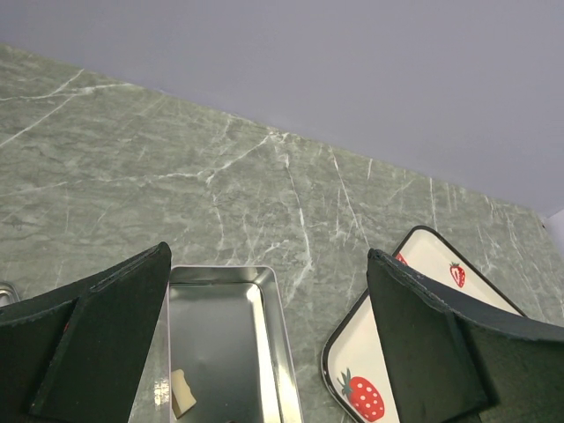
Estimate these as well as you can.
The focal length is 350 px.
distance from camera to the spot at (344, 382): 389 mm
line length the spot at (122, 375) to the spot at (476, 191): 825 mm
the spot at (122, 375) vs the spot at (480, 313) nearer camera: the spot at (480, 313)
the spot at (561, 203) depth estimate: 814 mm
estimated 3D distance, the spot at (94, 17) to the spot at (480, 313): 556 mm
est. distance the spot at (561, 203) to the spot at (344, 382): 766 mm
